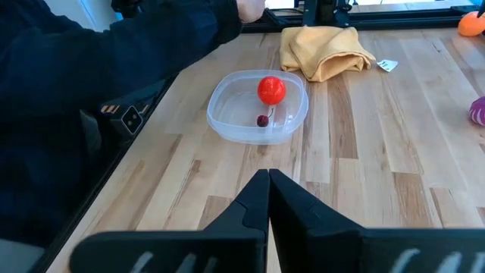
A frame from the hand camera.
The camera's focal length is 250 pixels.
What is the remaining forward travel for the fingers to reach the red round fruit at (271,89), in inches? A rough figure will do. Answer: 14in along the approach axis.
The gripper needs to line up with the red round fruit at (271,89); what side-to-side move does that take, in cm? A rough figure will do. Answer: Roughly 4cm to the right for the red round fruit at (271,89).
